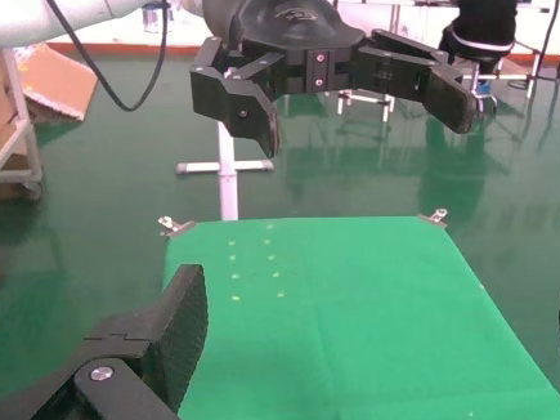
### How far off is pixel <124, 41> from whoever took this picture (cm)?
Approximately 443.1 centimetres.

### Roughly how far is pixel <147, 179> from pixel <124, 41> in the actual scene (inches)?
Approximately 82.6 inches.

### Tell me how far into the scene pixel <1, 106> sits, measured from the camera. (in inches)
Approximately 89.2 inches.

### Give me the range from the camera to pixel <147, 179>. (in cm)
Approximately 272.4 centimetres.

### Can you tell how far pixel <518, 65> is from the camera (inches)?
Approximately 174.0 inches.

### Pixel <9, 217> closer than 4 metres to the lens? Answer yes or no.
Yes.

